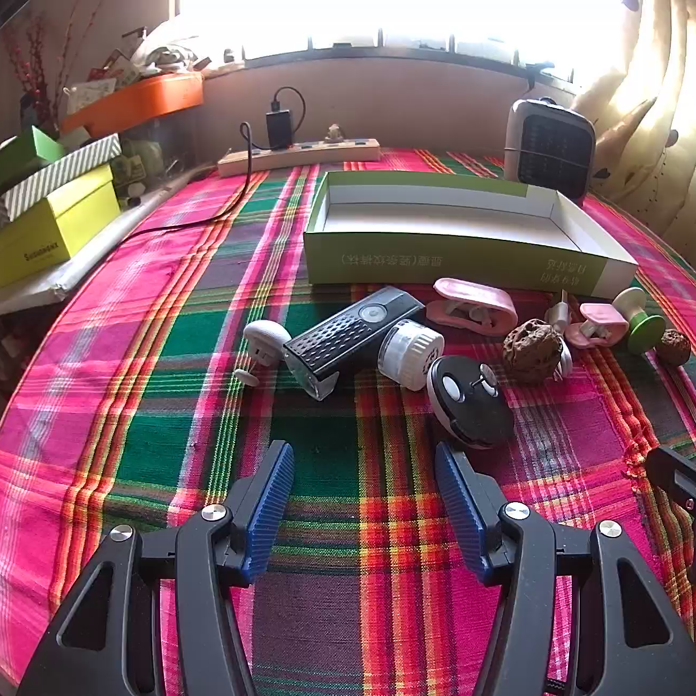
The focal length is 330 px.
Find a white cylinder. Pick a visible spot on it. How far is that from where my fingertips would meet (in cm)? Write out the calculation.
Where the fingertips would meet: at (363, 450), depth: about 13.1 cm
White cylinder: at (412, 351), depth: about 13.1 cm
Forward = object depth - fingertip depth = 13.1 - 13.1 = 0.0 cm
Right of the fingertips: about 2.0 cm
Down from the fingertips: about -4.0 cm
Total distance = sqrt(forward^2 + right^2 + down^2) = sqrt(0.0^2 + 2.0^2 + (-4.0)^2) = 4.5 cm
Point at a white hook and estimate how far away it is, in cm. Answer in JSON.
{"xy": [265, 340], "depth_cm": 14.2}
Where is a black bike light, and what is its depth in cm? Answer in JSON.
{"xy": [358, 332], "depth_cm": 14.2}
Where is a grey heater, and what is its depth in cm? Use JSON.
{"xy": [549, 145], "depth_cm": 28.3}
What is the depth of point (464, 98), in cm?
47.5
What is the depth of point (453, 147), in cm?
55.1
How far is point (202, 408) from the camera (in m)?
0.142
